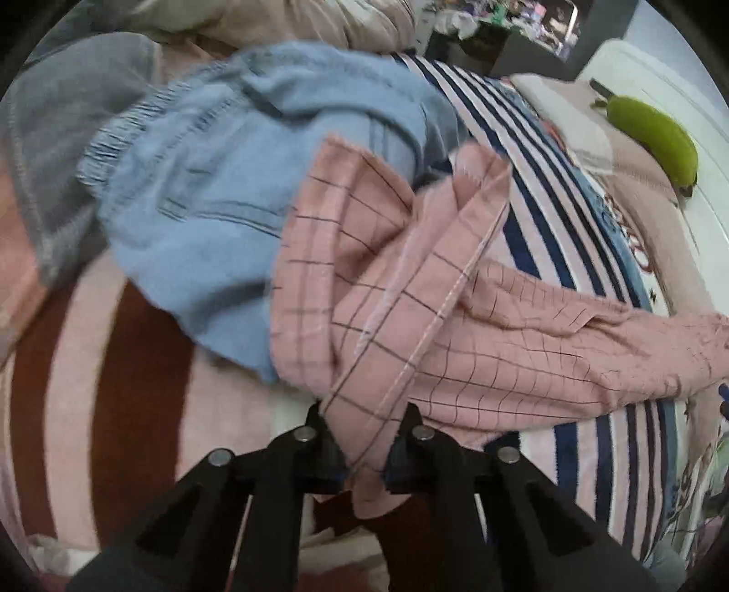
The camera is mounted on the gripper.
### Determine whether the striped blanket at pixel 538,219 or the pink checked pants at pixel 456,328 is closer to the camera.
pink checked pants

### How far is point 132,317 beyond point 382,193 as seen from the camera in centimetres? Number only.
4.1

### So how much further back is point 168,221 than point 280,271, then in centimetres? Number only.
3.7

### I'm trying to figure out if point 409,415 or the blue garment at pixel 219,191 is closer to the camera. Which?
point 409,415

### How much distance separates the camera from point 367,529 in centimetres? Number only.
11.9

